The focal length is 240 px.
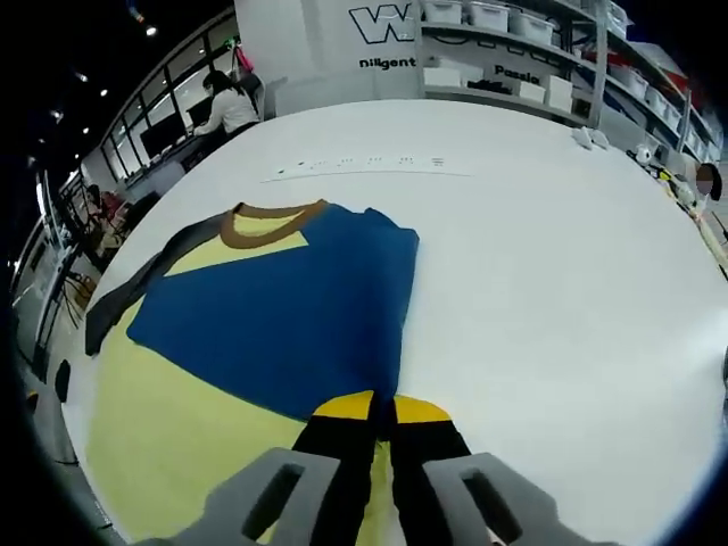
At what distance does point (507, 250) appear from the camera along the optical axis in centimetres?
18.0

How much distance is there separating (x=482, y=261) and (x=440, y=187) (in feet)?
0.379

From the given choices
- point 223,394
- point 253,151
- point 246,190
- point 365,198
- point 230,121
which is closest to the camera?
point 223,394

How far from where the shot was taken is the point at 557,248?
0.176m

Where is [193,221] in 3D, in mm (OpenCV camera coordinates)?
(-287, -99, 283)

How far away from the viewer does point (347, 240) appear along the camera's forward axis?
19.1 cm

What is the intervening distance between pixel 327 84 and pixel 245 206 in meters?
0.829

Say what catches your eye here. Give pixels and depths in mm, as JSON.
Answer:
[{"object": "brown collar", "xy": [272, 217], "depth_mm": 233}]

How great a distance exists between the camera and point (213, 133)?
138.6cm

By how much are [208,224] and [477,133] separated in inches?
18.89

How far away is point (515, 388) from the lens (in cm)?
11.5

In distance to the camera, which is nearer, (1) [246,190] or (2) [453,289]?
(2) [453,289]

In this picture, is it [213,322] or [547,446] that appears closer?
[547,446]

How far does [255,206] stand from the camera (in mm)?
268

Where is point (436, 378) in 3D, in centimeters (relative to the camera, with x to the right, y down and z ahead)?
(3.3, 5.3, 12.7)

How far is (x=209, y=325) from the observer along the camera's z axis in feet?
0.496

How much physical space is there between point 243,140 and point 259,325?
73.6cm

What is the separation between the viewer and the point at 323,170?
0.302 m
